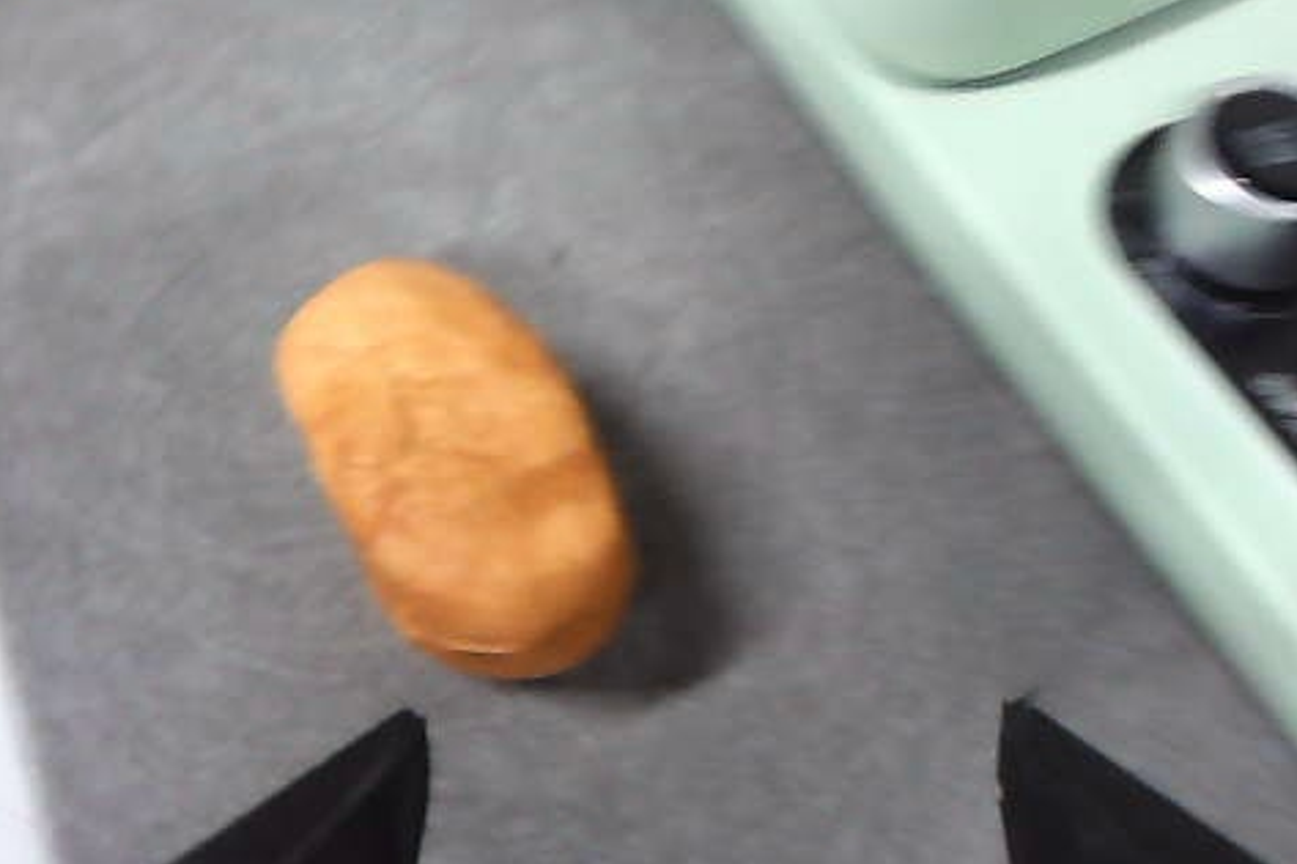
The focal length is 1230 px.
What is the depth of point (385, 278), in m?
0.24
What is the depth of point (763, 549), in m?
0.26
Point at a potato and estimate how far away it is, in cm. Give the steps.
Location: (459, 467)
Opposite edges: (361, 268), (566, 668)
Size in pixels = sqrt((566 - 361)^2 + (668 - 268)^2) = 449 px
Actual size: about 8.9 cm
Depth = focal length * actual size / size in pixels = 1230 * 8.9 / 449 = 24.4 cm
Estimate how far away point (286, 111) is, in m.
0.33
